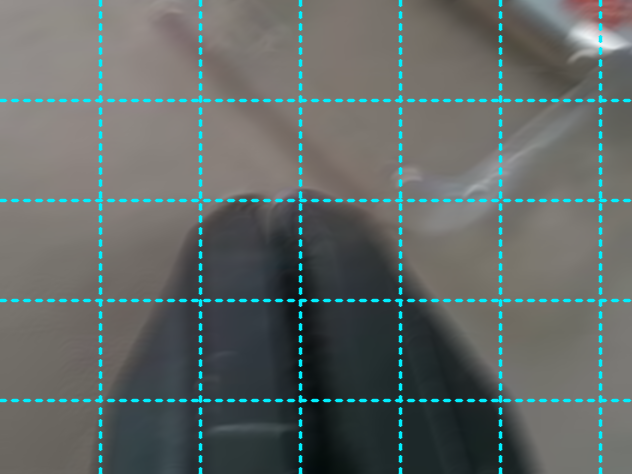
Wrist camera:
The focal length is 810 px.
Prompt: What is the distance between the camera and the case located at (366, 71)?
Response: roughly 12.5 centimeters

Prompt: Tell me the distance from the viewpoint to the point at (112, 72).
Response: roughly 11.3 centimeters

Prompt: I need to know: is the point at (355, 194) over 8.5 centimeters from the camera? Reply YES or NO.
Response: YES

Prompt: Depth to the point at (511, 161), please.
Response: roughly 12.4 centimeters

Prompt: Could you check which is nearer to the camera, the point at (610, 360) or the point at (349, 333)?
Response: the point at (349, 333)

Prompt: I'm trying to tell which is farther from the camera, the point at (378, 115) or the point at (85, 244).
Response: the point at (378, 115)

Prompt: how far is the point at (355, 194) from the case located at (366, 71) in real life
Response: roughly 2.2 centimeters

